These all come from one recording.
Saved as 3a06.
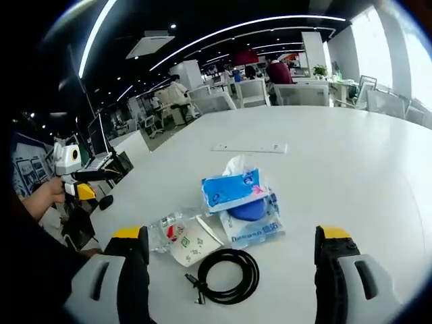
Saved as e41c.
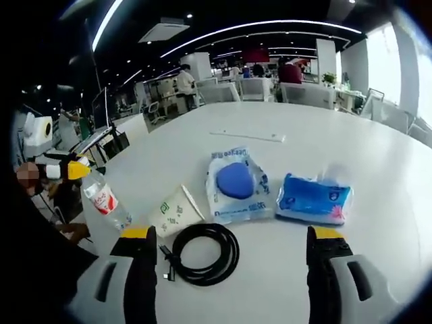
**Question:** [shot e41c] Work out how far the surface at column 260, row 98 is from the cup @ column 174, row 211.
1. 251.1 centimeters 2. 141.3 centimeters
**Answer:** 1. 251.1 centimeters

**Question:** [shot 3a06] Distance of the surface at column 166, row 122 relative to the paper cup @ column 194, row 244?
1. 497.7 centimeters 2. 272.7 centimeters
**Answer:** 1. 497.7 centimeters

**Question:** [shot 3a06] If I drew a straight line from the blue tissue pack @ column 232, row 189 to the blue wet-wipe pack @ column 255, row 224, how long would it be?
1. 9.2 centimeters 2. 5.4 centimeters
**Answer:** 1. 9.2 centimeters

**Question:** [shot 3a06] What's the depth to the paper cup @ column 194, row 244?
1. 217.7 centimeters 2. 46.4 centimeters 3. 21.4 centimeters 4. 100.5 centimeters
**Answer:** 3. 21.4 centimeters

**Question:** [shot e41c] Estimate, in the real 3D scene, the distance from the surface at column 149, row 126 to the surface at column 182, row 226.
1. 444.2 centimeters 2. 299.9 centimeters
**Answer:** 1. 444.2 centimeters

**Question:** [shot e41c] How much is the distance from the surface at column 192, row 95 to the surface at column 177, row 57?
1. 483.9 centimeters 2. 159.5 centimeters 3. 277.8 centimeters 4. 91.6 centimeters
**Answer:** 3. 277.8 centimeters

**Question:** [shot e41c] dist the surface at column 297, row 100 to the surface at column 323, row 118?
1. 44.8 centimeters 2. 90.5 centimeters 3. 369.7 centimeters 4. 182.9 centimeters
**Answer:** 1. 44.8 centimeters

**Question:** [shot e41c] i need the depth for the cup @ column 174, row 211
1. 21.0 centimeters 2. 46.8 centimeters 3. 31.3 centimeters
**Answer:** 1. 21.0 centimeters

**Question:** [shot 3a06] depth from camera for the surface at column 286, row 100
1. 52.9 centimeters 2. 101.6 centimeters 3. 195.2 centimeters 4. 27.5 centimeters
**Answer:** 2. 101.6 centimeters

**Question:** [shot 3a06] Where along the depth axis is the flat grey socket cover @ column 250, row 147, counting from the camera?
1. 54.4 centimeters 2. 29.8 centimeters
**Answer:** 1. 54.4 centimeters

